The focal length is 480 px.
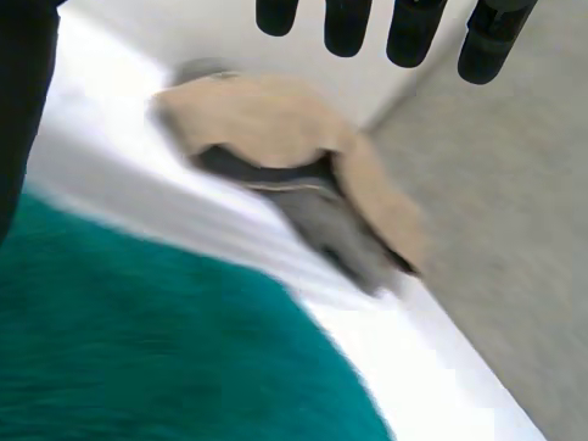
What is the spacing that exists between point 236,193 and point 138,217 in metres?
0.173

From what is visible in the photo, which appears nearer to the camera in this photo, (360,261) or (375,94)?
(360,261)

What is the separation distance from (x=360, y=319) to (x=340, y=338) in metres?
0.064

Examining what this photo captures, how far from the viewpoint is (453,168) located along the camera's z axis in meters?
0.795

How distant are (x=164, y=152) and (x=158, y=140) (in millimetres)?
18

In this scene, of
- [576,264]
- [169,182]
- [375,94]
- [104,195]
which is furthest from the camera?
[375,94]

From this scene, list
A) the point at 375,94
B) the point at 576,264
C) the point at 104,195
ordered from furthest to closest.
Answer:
1. the point at 375,94
2. the point at 576,264
3. the point at 104,195

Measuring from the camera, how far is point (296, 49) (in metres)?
0.749

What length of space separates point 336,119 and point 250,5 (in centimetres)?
23.9

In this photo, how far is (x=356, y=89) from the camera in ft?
2.801

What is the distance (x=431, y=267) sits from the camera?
76.7 centimetres

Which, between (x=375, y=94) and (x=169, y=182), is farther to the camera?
(x=375, y=94)

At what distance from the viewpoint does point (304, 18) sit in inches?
28.28

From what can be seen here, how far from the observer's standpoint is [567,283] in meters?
0.636

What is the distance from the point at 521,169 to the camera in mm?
720

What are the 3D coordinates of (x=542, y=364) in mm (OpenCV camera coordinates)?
(314, 183, 626)

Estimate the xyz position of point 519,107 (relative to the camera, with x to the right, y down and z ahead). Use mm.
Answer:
(339, -170, 753)

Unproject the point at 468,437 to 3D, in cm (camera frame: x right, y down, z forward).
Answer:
(15.1, 18.9, 42.4)

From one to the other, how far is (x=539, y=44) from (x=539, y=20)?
0.044 m

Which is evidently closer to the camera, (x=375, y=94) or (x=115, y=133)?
(x=115, y=133)

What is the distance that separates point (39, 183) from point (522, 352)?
0.613 m

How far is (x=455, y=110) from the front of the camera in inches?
32.48

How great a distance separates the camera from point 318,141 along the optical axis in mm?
509
